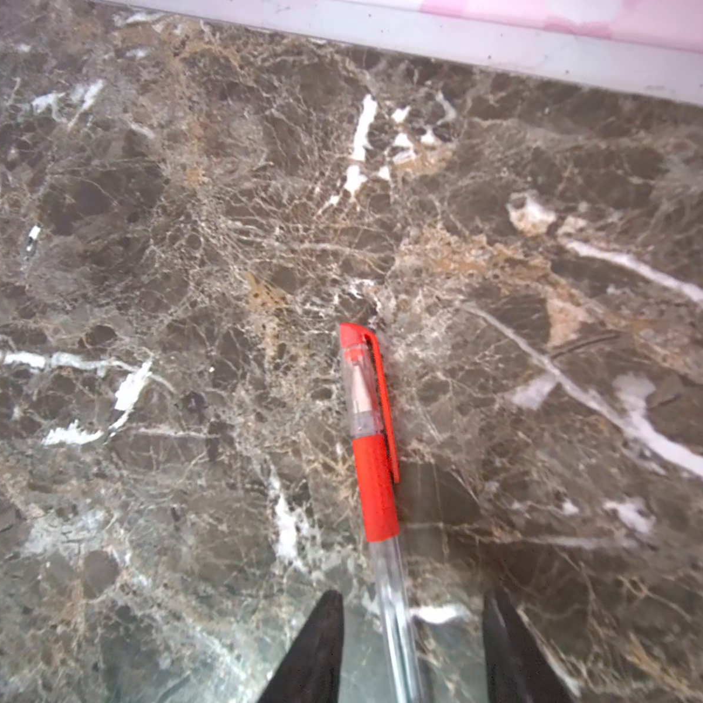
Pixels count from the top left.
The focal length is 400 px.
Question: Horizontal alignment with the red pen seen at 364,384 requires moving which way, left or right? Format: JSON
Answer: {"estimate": "left"}

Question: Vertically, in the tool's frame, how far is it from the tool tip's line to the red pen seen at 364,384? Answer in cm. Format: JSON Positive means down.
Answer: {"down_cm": -1.8}

